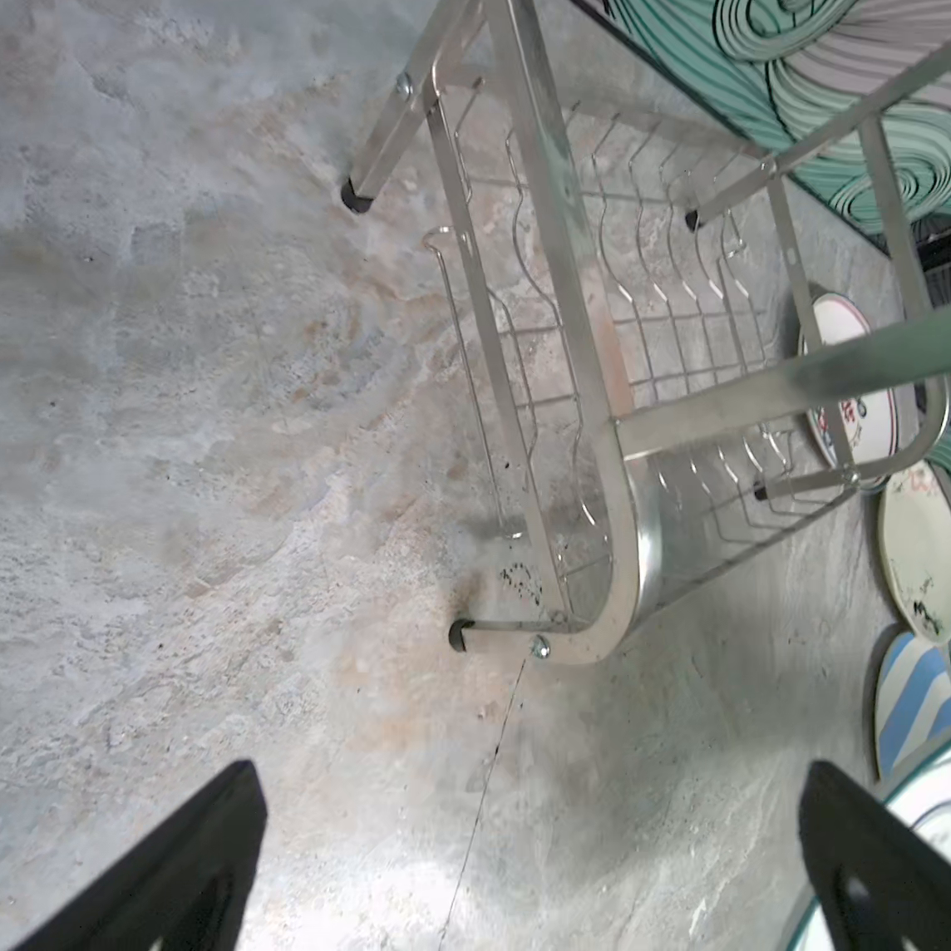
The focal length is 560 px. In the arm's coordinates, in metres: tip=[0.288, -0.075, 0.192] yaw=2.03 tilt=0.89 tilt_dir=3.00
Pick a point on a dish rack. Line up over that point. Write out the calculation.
Dish rack: pixel (644, 211)
Spot straight below the gripper: (278, 682)
Offset right in the picture ≈ 0.247 m
Offset up in the picture ≈ 0.320 m
Picture right, in the arm's axes = (cos(yaw), sin(yaw)) = (cos(2.03), sin(2.03)) = (-0.443, 0.896)
Picture up, in the arm's axes = (-sin(yaw), cos(yaw)) = (-0.896, -0.443)
Move = offset right × picture right + offset up × picture up = 0.247 × (-0.443, 0.896) + 0.320 × (-0.896, -0.443) = (-0.396, 0.080) m
Target = tip + move = (0.288, -0.075) + (-0.396, 0.080) = (-0.108, 0.005) m
Length of the move = √((-0.396)² + 0.080²) = 0.404 m
Lined up already (within 0.02 m)? 0.404 ≥ 0.02, so no
